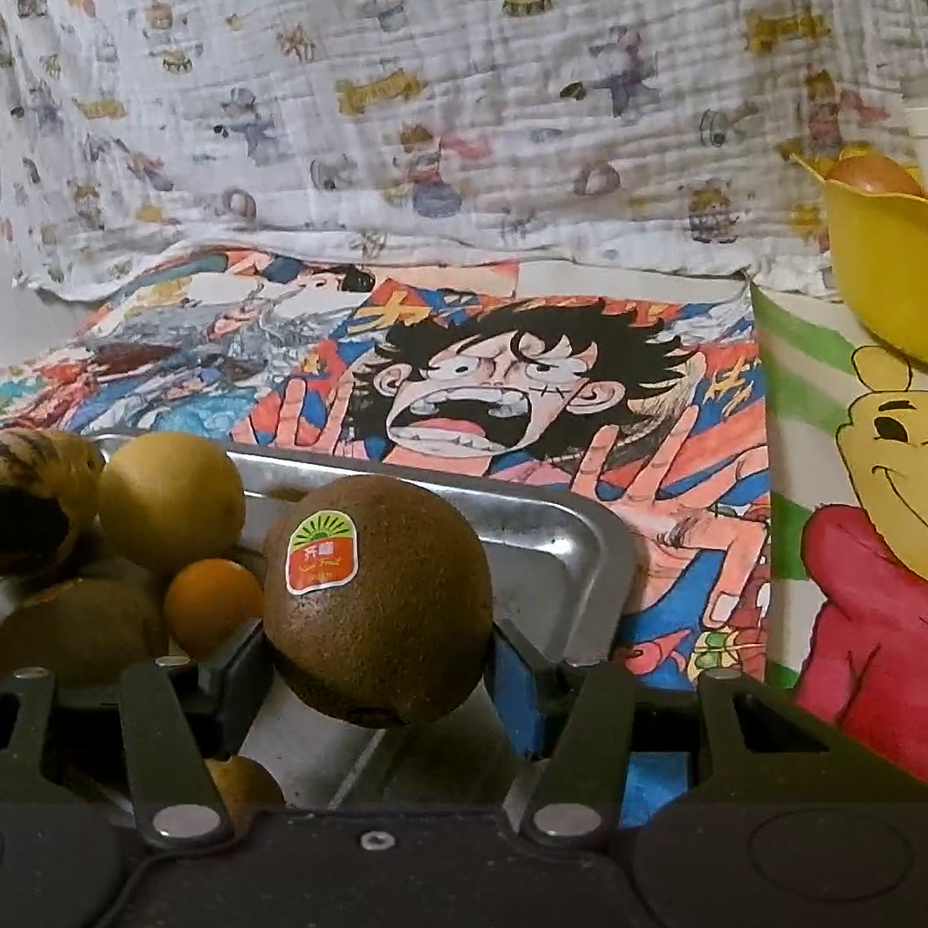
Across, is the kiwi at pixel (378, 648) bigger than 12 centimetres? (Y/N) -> N.
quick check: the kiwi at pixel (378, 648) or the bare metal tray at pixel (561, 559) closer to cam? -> The kiwi.
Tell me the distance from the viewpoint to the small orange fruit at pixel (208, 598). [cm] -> 19.5 centimetres.
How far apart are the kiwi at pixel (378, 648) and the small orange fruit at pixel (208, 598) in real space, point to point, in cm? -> 8.8 centimetres.
